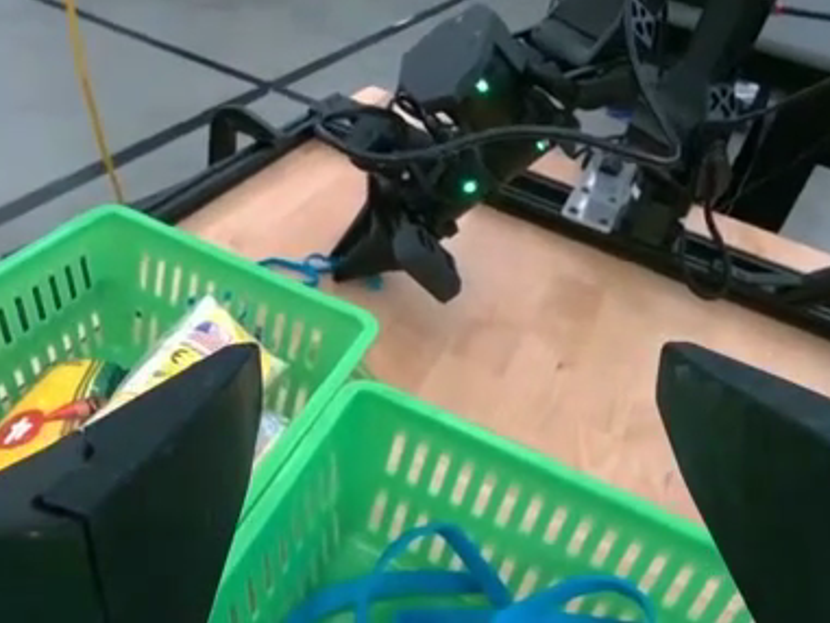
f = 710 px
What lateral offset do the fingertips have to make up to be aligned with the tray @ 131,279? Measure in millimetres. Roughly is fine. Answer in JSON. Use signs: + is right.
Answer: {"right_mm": -108}
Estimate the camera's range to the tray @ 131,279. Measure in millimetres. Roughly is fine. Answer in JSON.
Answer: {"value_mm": 257}
